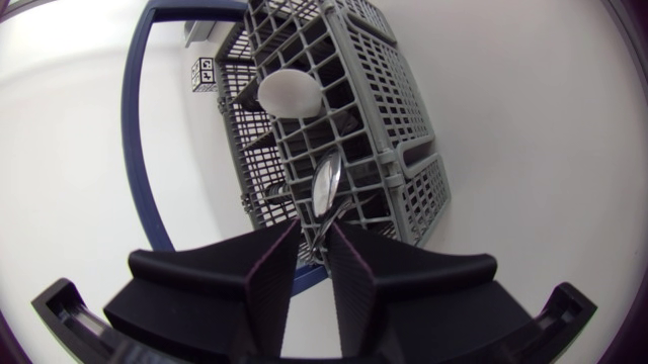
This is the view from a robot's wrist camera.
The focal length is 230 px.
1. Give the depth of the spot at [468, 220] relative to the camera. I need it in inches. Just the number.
7.0
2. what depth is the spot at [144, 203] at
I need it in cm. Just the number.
9.1
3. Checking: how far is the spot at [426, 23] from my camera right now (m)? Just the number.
0.169
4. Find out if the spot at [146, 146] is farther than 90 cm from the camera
nope
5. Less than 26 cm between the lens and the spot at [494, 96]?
yep
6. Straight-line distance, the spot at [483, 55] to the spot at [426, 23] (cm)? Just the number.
6.2
